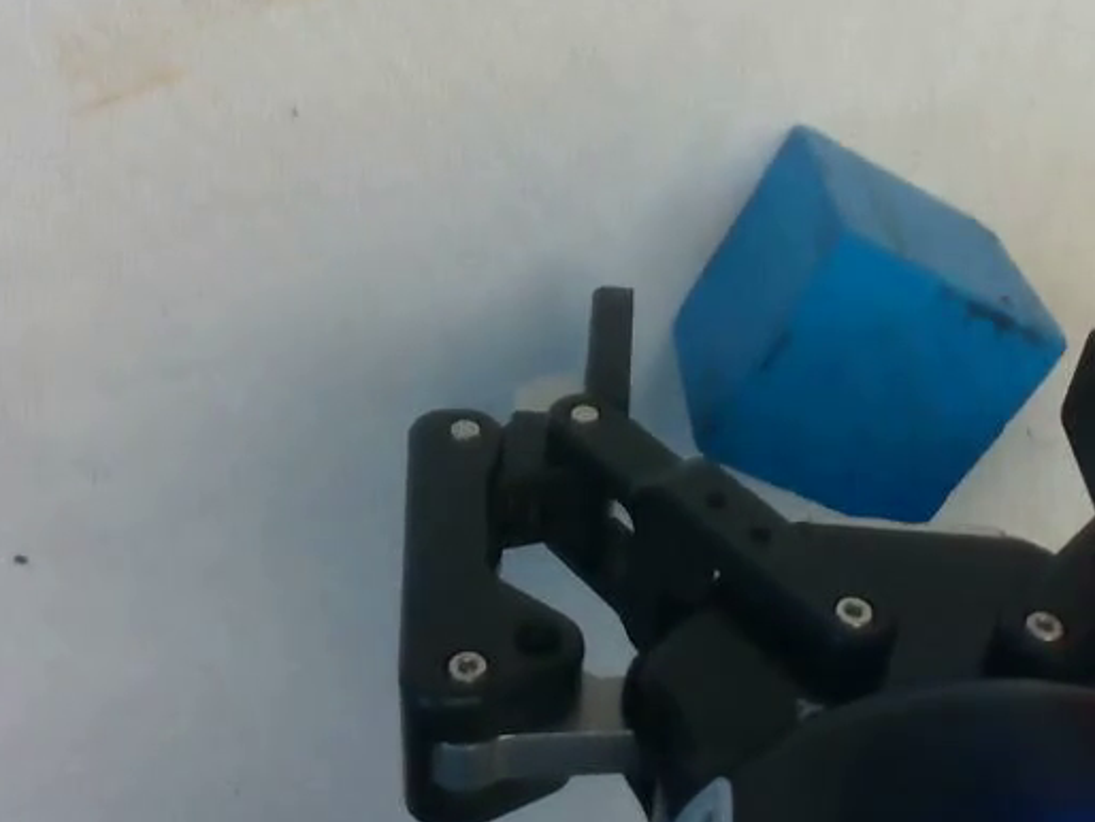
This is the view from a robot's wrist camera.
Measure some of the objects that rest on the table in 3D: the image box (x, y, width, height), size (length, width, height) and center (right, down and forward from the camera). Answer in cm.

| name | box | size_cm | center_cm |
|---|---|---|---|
| blue cube | [675, 128, 390, 394] | [4.9, 4.6, 5.7] | [5.7, -1.8, 24.3] |

